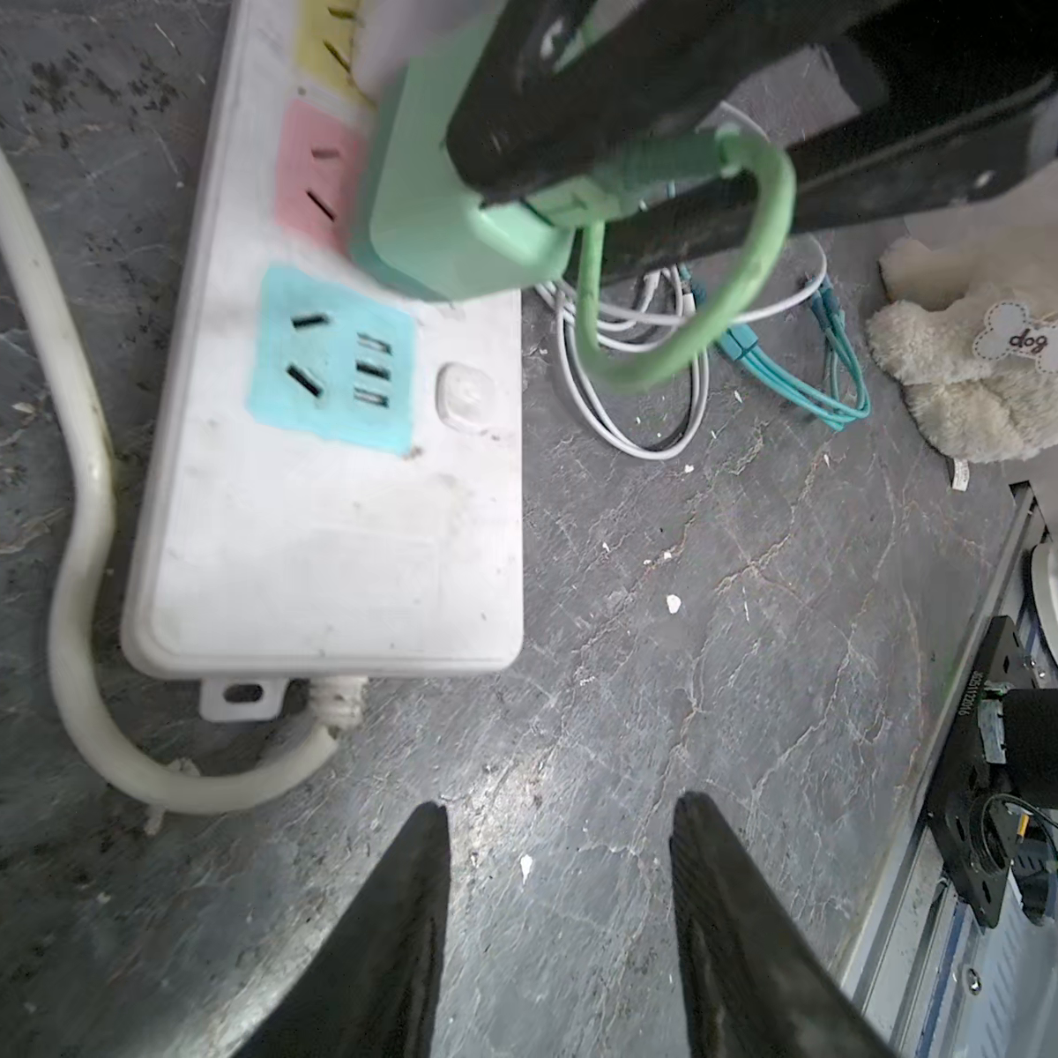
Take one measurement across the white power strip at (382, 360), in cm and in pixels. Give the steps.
Physical size ≈ 8.0 cm
Edges: (171, 360), (519, 360)
Apparent size = 519 - 171 = 348 px
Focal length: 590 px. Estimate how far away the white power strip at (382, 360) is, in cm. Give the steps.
Distance from the camera = focal length * physical size / apparent size = 590 * 8.0 / 348 = 13.6 cm
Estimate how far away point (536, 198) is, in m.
0.097
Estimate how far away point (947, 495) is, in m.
0.432
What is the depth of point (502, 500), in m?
0.152
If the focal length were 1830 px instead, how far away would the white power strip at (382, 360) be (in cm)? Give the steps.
Distance from the camera = focal length * physical size / apparent size = 1830 * 8.0 / 348 = 42.1 cm
